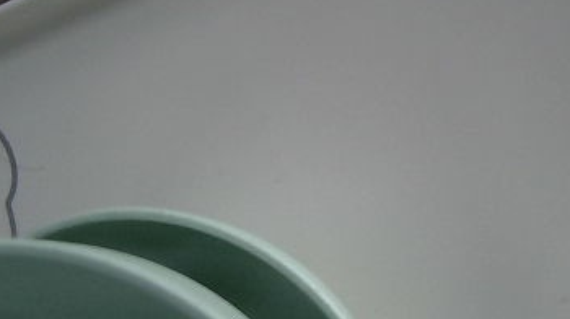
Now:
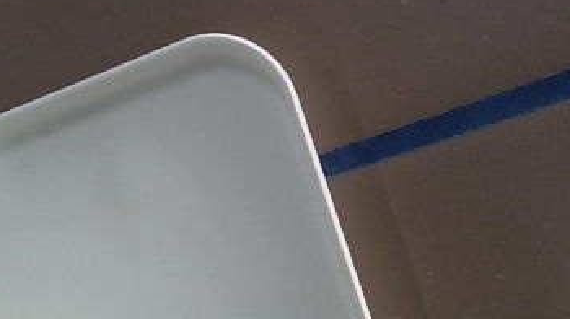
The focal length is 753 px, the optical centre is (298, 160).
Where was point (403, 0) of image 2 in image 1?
out of view
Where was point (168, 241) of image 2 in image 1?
[552, 25]
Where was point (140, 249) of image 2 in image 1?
[509, 40]
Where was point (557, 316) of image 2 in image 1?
out of view
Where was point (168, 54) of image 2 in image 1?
out of view
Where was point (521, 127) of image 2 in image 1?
out of view
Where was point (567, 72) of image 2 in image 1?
out of view
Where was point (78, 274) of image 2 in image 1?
[414, 83]
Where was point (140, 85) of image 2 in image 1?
out of view
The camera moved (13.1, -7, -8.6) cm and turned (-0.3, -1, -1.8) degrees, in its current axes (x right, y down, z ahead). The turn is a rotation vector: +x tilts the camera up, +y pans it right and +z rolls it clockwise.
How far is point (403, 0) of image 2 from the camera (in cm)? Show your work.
Same point in image 1: out of view, so can't triangulate
Depth by eye: about 27.9 cm
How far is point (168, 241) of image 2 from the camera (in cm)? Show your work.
Same point in image 1: (552, 25)
Lens distortion: small
Corrected for the turn = (552, 25) rotated by (0.3, 1, 1.8) degrees = (571, 28)
Parallax in x = 571 - 168 = 403 px
Pixels from centre = 571 - 298 = 273 px
Depth = (focal length * move right - pixels from centre * move ahead) / parallax = (753 * 13.1 - 273 * (-8.6)) / 403 = (9864.3 - (-2347.8)) / 403 = 12212.1 / 403 = 30.3 cm
